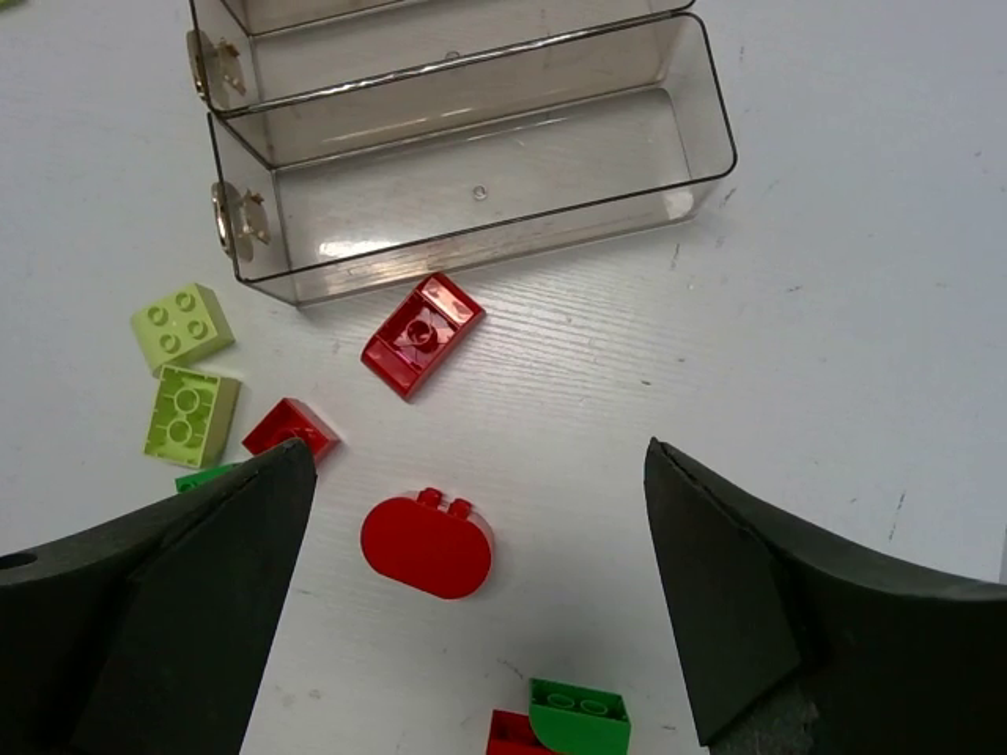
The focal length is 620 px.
If a caption for this image read 'the green brick at (183, 326) is on the left, the red square plastic brick at (431, 321) is on the right', would the caption contain an error?
A: no B: yes
A
After rotating the frame by 180°, which direction from the red lego at (431, 546), right or left, would you look to find the green brick at (183, 326)?
A: right B: left
A
With a gradient filter shading the lower part of the frame, which of the green brick at (183, 326) or the red lego at (431, 546) receives heavier shading?
A: the red lego B: the green brick
A
